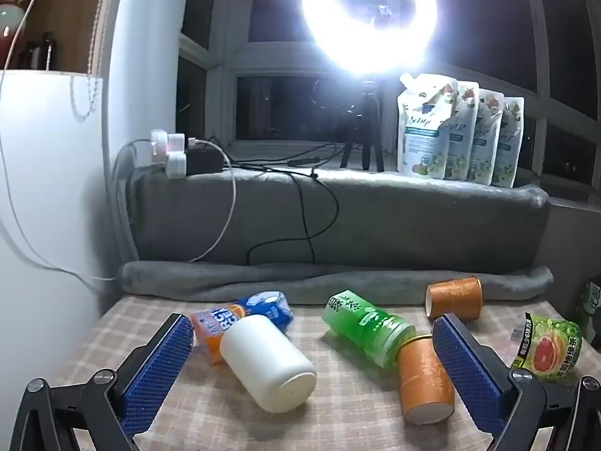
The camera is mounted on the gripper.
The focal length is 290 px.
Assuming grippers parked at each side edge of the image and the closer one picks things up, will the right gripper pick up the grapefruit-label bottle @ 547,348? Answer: yes
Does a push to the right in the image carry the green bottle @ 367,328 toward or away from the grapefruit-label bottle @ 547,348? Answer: toward
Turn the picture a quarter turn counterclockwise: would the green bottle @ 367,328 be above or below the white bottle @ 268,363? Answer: above
